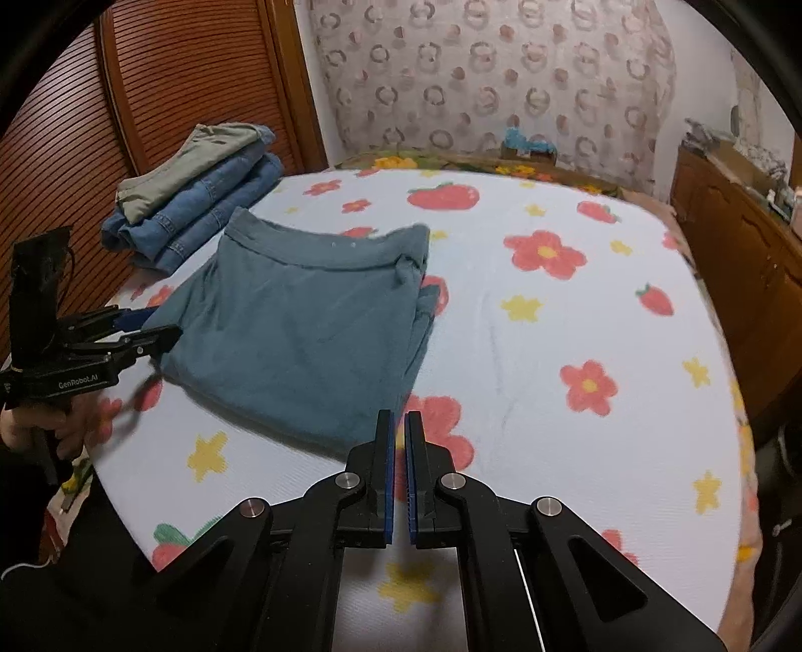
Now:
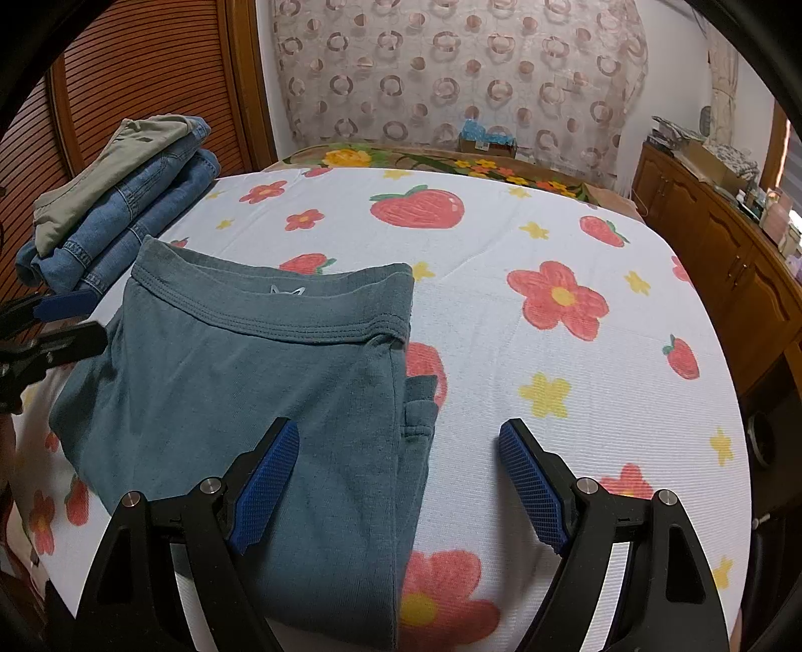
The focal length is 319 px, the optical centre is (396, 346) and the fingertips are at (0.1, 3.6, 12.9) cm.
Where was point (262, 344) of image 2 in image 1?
[324, 273]
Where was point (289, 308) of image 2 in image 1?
[345, 252]
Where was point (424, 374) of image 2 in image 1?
[433, 284]
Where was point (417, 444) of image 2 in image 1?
[422, 319]
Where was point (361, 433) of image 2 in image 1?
[386, 311]
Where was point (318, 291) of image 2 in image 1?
[365, 244]
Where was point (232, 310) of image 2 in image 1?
[303, 254]
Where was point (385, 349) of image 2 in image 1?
[407, 266]
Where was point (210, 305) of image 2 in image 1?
[286, 252]
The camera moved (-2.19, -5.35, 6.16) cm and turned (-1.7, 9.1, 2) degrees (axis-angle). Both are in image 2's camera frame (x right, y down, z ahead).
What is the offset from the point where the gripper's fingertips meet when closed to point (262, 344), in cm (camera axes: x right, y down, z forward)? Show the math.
In image 1: (324, 273)
Lens distortion: small
Corrected for the turn = (324, 273) rotated by (1.7, -9.1, -2) degrees = (265, 263)
Disparity in y = 263 - 344 = -81 px
Pixels from centre = 263 - 346 = -83 px
Depth = (focal length * move down - pixels from centre * move ahead) / disparity = (319 * (-5.35) - (-83) * 6.16) / (-81) = (-1706.65 - (-511.28)) / (-81) = -1195.37 / (-81) = 14.8 cm
Right of the camera: about -6.7 cm
Down from the camera: about -0.1 cm
From the fingertips = (right, down, depth) - fingertips = (-6.7, -0.1, 14.8) - (0.1, 3.6, 12.9) = (-6.8, -3.7, 1.9) cm
Between the fingers? no
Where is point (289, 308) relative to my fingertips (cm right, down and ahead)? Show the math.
In image 1: (345, 252)
Lens distortion: small
Corrected for the turn = (345, 252) rotated by (1.7, -9.1, -2) degrees = (287, 240)
Disparity in y = 240 - 308 = -68 px
Pixels from centre = 240 - 346 = -106 px
Depth = (focal length * move down - pixels from centre * move ahead) / disparity = (319 * (-5.35) - (-106) * 6.16) / (-68) = (-1706.65 - (-652.96)) / (-68) = -1053.69 / (-68) = 15.5 cm
Right of the camera: about -5.5 cm
Down from the camera: about -2.0 cm
From the fingertips = (right, down, depth) - fingertips = (-5.5, -2.0, 15.5) - (0.1, 3.6, 12.9) = (-5.6, -5.6, 2.6) cm
Between the fingers? no
